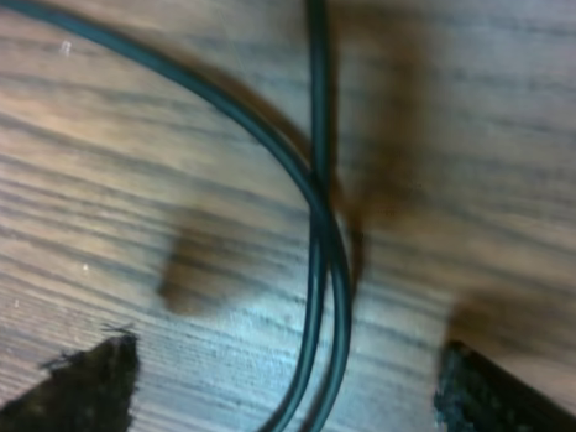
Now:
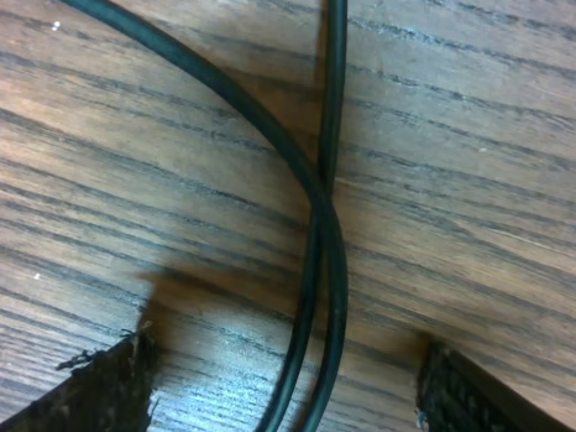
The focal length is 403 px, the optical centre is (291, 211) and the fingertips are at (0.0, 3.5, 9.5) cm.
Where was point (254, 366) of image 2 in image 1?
[277, 342]
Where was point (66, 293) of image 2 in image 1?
[111, 281]
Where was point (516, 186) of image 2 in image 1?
[532, 167]
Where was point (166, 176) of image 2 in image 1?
[178, 176]
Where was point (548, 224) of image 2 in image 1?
[571, 206]
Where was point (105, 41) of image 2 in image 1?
[109, 55]
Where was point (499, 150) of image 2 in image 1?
[511, 131]
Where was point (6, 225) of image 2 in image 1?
[56, 226]
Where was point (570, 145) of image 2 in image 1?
out of view
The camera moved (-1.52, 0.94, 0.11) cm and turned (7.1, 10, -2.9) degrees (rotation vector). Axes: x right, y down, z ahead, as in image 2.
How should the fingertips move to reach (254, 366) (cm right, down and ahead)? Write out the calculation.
Match in image 1: (277, 342)
Lens distortion: small
With the camera's turn undone = (277, 342) rotated by (-7.1, -10, 2.9) degrees = (194, 401)
Parallax in x = 194 − 254 = -60 px
Pixels from centre = 194 − 291 = -97 px
Depth = (focal length × move right − pixels from centre × move ahead) ÷ parallax = (403 × (-1.52) − (-97) × 0.11) ÷ (-60) = (-612.56 − (-10.67)) ÷ (-60) = -601.89 ÷ (-60) = 10.0 cm
Right of the camera = (x − centre x) × depth ÷ focal length = (254 − 291) × 10.0 ÷ 403 = -0.9 cm
Down from the camera = (y − centre y) × depth ÷ focal length = (366 − 211) × 10.0 ÷ 403 = 3.8 cm
Offset = (right, down, depth) − fingertips = (-0.9, 3.8, 10.0) − (0.0, 3.5, 9.5) = (-0.9, 0.3, 0.5) cm
Between the fingers? yes
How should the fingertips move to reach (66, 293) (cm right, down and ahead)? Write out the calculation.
Match in image 1: (111, 281)
Lens distortion: small
With the camera's turn undone = (111, 281) rotated by (-7.1, -10, 2.9) degrees = (6, 332)
Parallax in x = 6 − 66 = -60 px
Pixels from centre = 6 − 291 = -285 px
Depth = (focal length × move right − pixels from centre × move ahead) ÷ parallax = (403 × (-1.52) − (-285) × 0.11) ÷ (-60) = (-612.56 − (-31.35)) ÷ (-60) = -581.21 ÷ (-60) = 9.7 cm
Right of the camera = (x − centre x) × depth ÷ focal length = (66 − 291) × 9.7 ÷ 403 = -5.4 cm
Down from the camera = (y − centre y) × depth ÷ focal length = (293 − 211) × 9.7 ÷ 403 = 2.0 cm
Offset = (right, down, depth) − fingertips = (-5.4, 2.0, 9.7) − (0.0, 3.5, 9.5) = (-5.4, -1.5, 0.2) cm
Between the fingers? no
